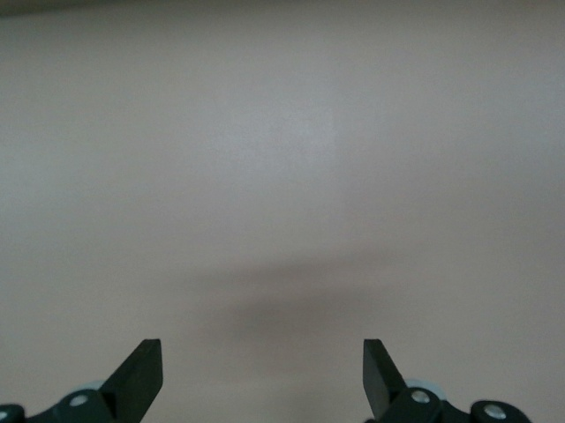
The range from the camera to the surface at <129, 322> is 610 mm.
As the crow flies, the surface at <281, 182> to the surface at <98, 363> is 467 mm.
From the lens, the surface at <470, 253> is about 596 mm away.
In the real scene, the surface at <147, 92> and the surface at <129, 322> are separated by 402 mm, point to point.
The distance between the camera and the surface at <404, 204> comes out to 588 mm.
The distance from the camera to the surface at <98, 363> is 617 mm.
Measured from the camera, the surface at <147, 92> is 569 mm away.
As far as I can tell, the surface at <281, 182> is 584 mm from the camera.
